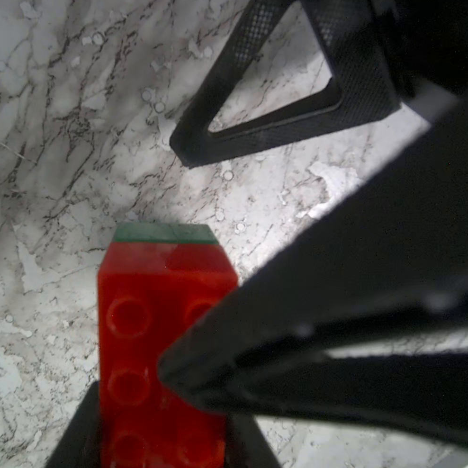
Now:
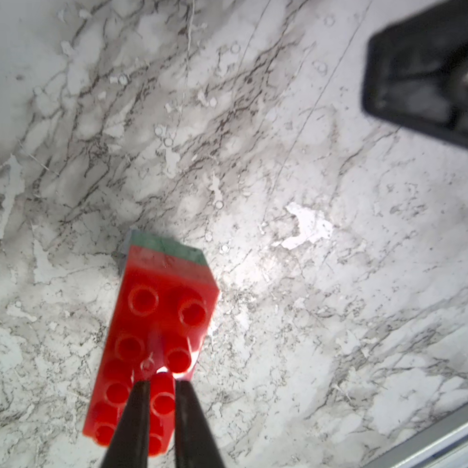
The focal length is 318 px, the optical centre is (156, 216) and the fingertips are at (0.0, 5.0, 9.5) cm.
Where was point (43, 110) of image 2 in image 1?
[9, 88]
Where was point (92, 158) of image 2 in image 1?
[72, 138]
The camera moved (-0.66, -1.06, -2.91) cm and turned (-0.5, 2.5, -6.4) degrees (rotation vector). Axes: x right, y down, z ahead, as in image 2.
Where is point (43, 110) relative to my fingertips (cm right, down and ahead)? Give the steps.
Same point in image 1: (9, 88)
Lens distortion: small
Without the rotation = (9, 88) rotated by (0.5, -2.5, 6.4) degrees = (7, 65)
Disparity in y = 65 - 110 = -45 px
Pixels from centre = 65 - 216 = -151 px
Depth = (focal length * move down - pixels from centre * move ahead) / disparity = (318 * (-1.06) - (-151) * (-2.91)) / (-45) = (-337.08 - 439.41) / (-45) = -776.49 / (-45) = 17.3 cm
Right of the camera ~ -6.1 cm
Down from the camera ~ -5.4 cm
Offset = (right, down, depth) - fingertips = (-6.1, -5.4, 17.3) - (0.0, 5.0, 9.5) = (-6.1, -10.4, 7.8) cm
If I closed now, would that point be between the fingertips? no
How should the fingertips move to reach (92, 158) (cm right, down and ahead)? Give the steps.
Same point in image 1: (72, 138)
Lens distortion: small
Without the rotation = (72, 138) rotated by (0.5, -2.5, 6.4) degrees = (66, 124)
Disparity in y = 124 - 158 = -34 px
Pixels from centre = 124 - 216 = -92 px
Depth = (focal length * move down - pixels from centre * move ahead) / disparity = (318 * (-1.06) - (-92) * (-2.91)) / (-34) = (-337.08 - 267.72) / (-34) = -604.8 / (-34) = 17.8 cm
Right of the camera ~ -3.6 cm
Down from the camera ~ -3.0 cm
Offset = (right, down, depth) - fingertips = (-3.6, -3.0, 17.8) - (0.0, 5.0, 9.5) = (-3.6, -8.0, 8.3) cm
If I closed now, would that point be between the fingertips? no
